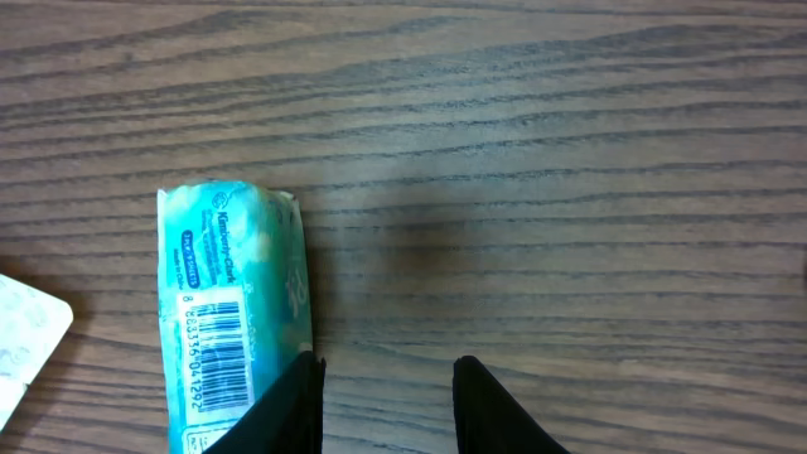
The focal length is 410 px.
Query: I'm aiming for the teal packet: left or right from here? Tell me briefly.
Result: left
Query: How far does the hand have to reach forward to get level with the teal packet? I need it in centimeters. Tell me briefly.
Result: About 1.4cm.
